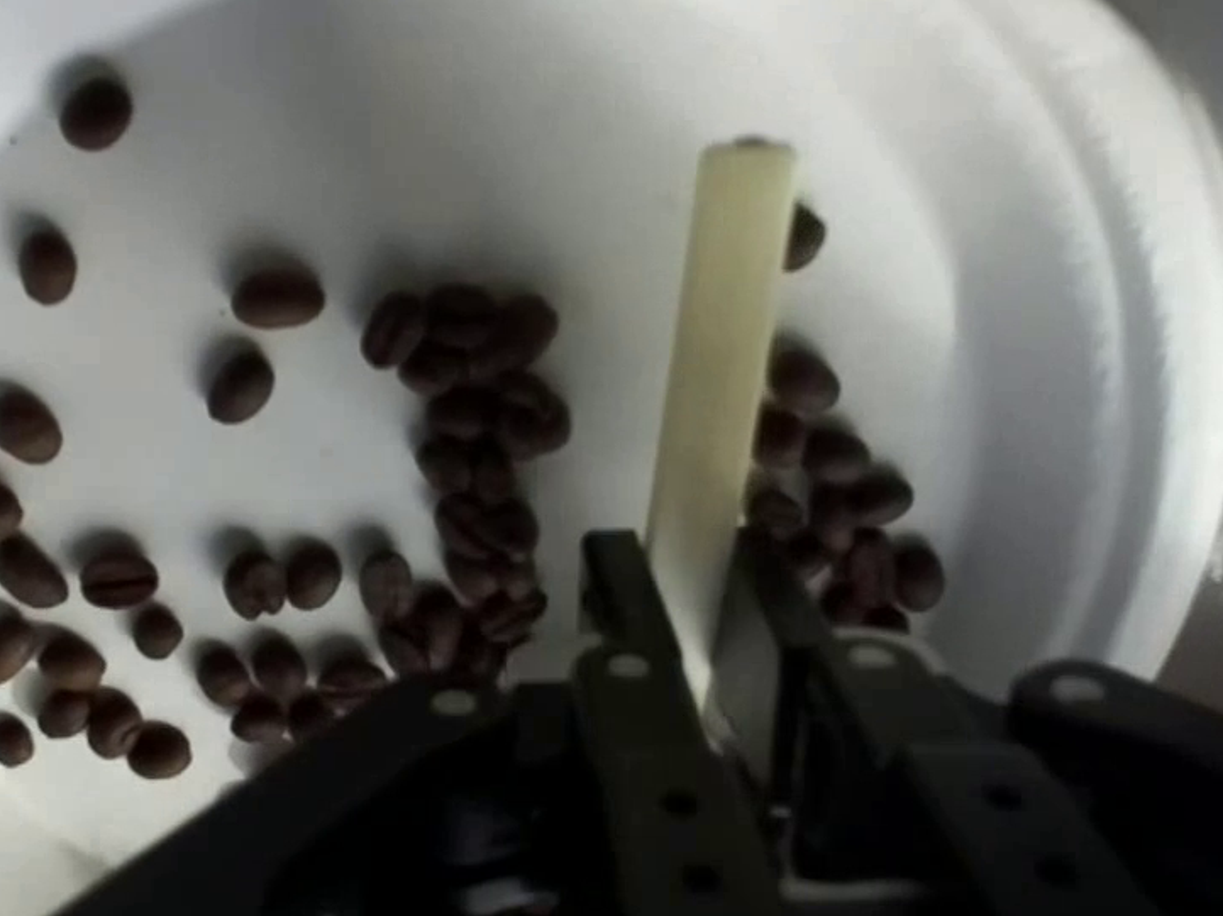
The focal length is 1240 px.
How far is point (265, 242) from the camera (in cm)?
16.5
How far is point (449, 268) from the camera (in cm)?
16.9
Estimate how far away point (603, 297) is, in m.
0.17
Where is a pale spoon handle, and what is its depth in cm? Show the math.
Location: (724, 341)
Endpoints: (667, 394), (759, 408)
Size in the image = √((759 − 667)² + (408 − 394)²) = 93 px
Real size ≈ 1.1 cm
Distance = focal length × real size / size in the image = 1240 × 1.1 / 93 = 14.7 cm
